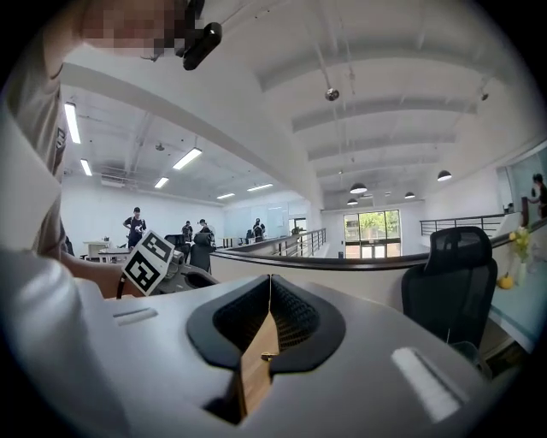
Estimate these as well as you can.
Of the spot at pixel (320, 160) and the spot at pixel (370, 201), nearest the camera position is the spot at pixel (320, 160).
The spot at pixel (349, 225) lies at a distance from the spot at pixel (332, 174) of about 2.76 metres.
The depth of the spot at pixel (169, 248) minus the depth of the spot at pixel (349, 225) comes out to -5.76 metres.
